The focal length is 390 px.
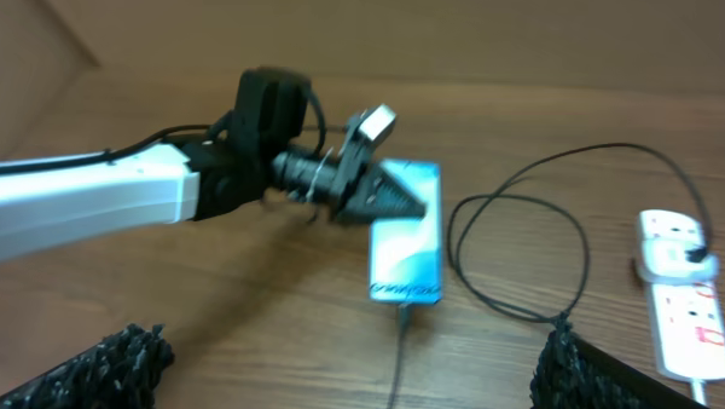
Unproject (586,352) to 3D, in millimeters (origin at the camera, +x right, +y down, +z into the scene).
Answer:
(46, 30, 81)

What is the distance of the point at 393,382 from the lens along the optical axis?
0.48 m

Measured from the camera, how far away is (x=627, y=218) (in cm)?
54.5

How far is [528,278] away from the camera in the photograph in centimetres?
52.5

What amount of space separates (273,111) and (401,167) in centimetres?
15.3

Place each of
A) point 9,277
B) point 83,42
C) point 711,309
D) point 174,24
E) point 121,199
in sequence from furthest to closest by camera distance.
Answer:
point 83,42 → point 174,24 → point 9,277 → point 711,309 → point 121,199

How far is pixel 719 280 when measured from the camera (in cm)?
48.6

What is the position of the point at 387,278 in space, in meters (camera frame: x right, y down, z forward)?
(0.025, 0.076, 0.405)

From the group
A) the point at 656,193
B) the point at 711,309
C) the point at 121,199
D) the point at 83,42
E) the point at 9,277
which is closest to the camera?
the point at 121,199

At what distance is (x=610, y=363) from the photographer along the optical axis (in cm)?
7.5

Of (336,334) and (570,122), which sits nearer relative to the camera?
(336,334)

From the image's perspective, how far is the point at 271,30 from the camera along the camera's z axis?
0.75 m

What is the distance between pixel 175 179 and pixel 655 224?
0.56 meters

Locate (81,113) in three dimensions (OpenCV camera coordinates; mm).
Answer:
(-655, -213, 891)

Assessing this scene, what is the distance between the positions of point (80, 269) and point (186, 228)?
19.5 centimetres

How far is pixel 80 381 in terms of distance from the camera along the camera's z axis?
2.61 inches

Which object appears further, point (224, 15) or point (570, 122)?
point (224, 15)

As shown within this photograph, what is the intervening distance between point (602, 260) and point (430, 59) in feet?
1.43

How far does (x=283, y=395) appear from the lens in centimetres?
49.8

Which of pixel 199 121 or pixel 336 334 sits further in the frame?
pixel 199 121

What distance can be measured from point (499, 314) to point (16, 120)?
1.06 m

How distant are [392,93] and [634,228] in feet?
1.48

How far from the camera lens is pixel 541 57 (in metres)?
0.66
